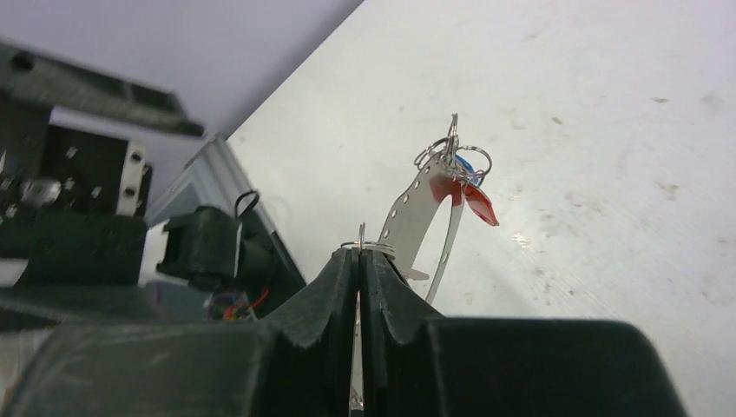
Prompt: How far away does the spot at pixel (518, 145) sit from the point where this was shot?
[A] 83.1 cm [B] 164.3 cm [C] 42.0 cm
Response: [C] 42.0 cm

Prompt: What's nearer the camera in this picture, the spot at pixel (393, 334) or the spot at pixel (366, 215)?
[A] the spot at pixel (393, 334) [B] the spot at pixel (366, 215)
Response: [A] the spot at pixel (393, 334)

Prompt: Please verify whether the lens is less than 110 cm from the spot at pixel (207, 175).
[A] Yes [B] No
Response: [A] Yes

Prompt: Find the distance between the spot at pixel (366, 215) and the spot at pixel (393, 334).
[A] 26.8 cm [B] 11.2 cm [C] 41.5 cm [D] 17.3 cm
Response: [C] 41.5 cm

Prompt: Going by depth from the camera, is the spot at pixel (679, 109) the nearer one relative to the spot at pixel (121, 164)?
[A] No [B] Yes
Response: [A] No

